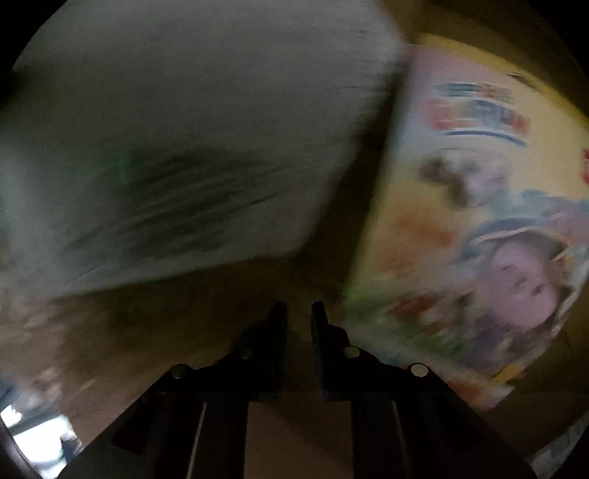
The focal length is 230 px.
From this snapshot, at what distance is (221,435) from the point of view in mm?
41

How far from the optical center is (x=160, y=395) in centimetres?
5.0

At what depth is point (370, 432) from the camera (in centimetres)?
4.2

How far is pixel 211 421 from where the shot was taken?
0.147 ft

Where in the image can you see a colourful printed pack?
(478, 228)

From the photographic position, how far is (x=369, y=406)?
0.05 meters
